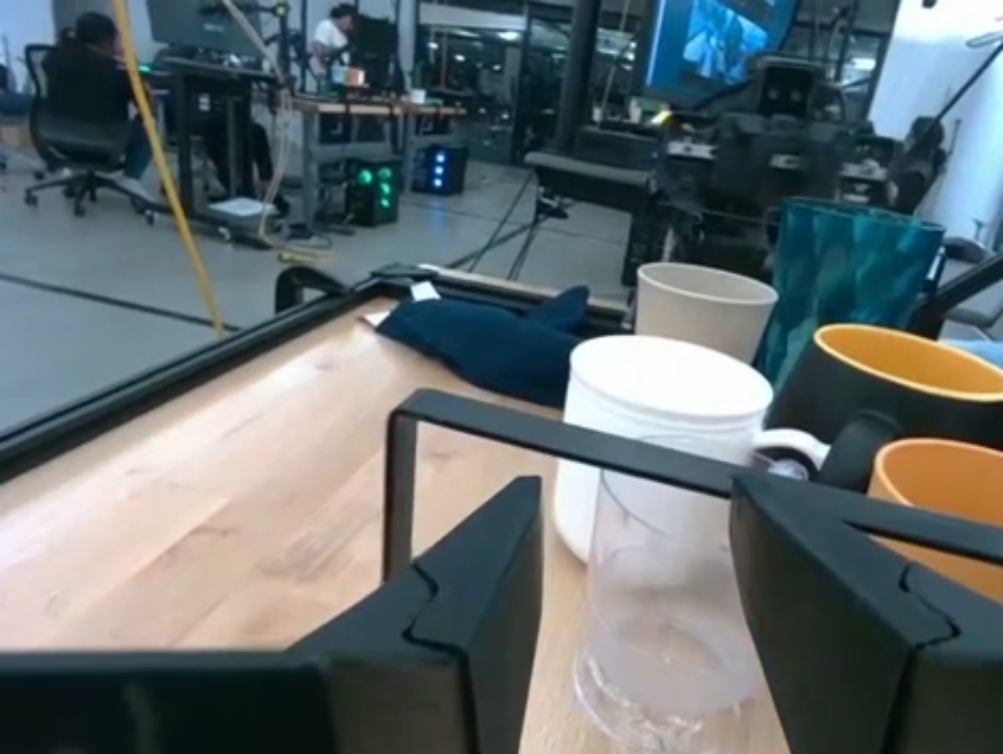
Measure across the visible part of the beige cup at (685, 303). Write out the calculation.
Actual size ≈ 7.1 cm
Edges: (640, 291), (764, 324)
Size in pixels = √((764 − 640)² + (324 − 291)²) = 128 px
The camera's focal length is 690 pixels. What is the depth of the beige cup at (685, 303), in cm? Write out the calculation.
Distance = focal length × actual size ÷ size in pixels = 690 × 7.1 ÷ 128 = 38.3 cm
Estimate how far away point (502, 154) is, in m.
5.342
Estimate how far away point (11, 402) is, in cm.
217.0
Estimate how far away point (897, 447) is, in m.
0.229
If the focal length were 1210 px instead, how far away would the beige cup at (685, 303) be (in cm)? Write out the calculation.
Distance = focal length × actual size ÷ size in pixels = 1210 × 7.1 ÷ 128 = 67.1 cm
